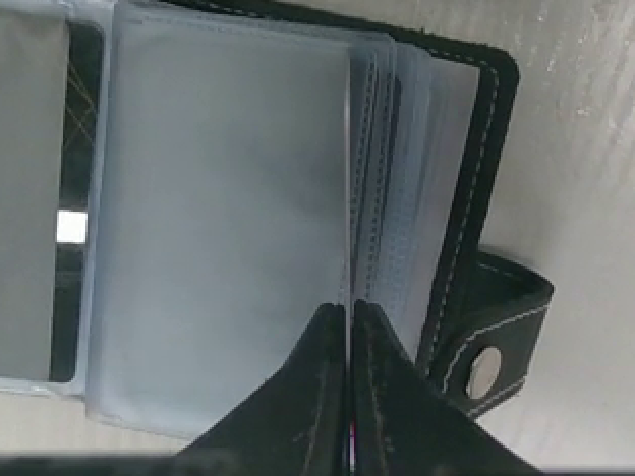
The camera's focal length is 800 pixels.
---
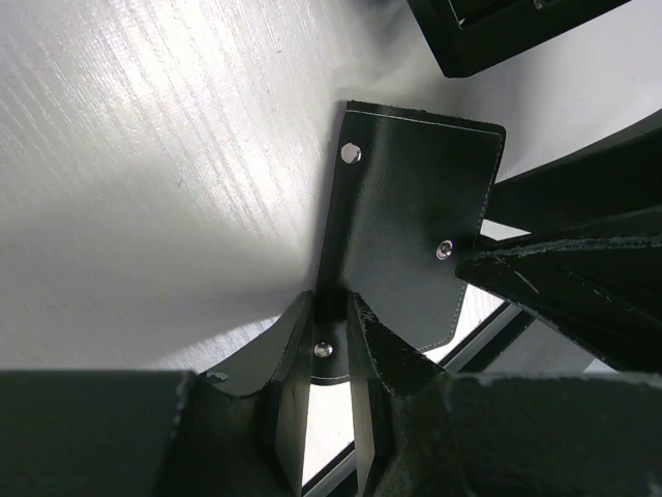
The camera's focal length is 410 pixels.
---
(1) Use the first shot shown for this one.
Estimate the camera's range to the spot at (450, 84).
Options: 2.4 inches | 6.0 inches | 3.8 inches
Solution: 6.0 inches
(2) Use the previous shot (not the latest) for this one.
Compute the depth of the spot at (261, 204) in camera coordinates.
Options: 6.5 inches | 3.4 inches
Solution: 6.5 inches
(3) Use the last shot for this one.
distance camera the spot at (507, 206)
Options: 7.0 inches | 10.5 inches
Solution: 7.0 inches
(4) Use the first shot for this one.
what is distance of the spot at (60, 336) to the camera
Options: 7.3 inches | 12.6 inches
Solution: 7.3 inches
